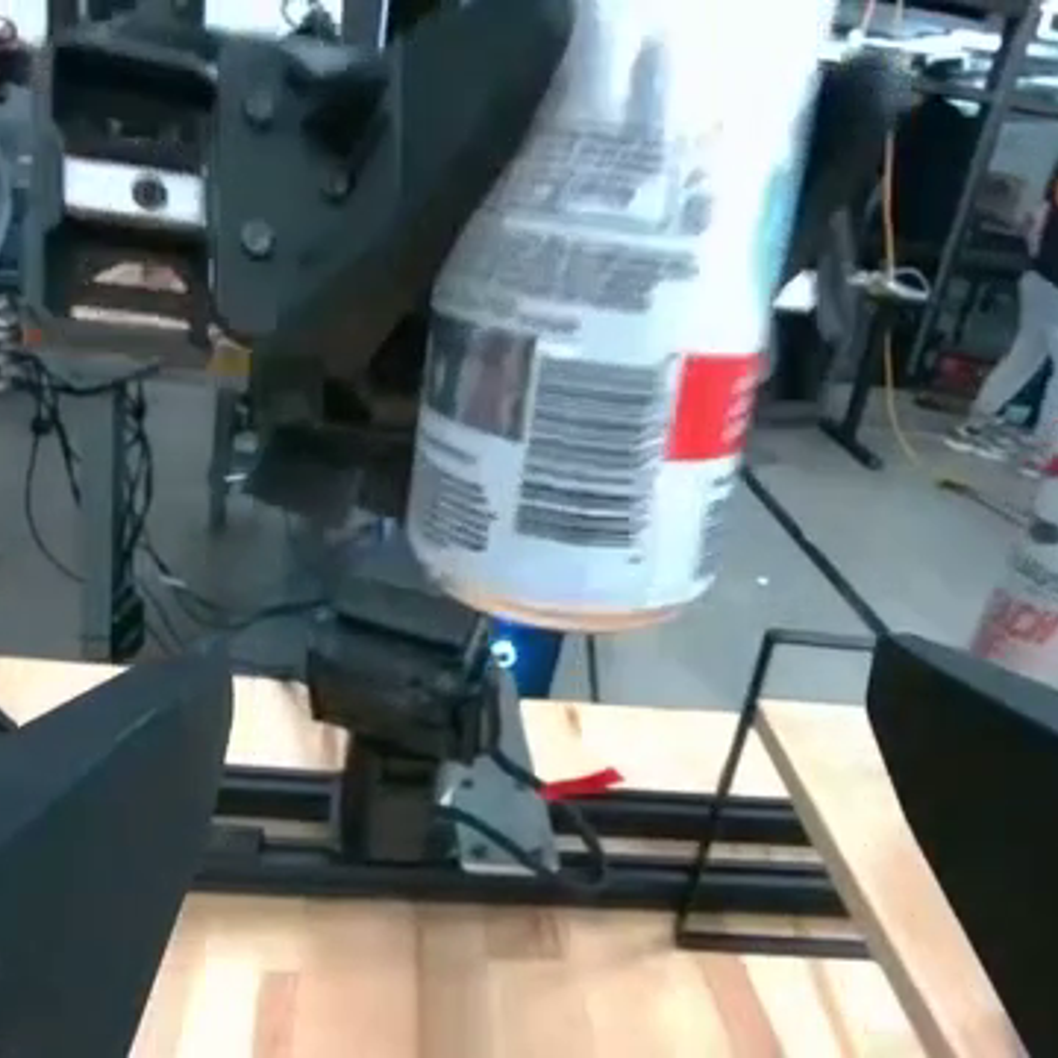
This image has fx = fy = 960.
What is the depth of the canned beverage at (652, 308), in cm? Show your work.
Actual span ~ 5.0 cm
Endpoints: (448, 264), (764, 333)
Span in the image = sqrt((764 - 448)**2 + (333 - 264)**2) = 323 px
Depth = focal length * actual span / span in the image = 960 * 5.0 / 323 = 14.9 cm
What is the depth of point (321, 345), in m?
0.165
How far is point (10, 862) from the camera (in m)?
0.065
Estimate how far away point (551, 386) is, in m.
0.145
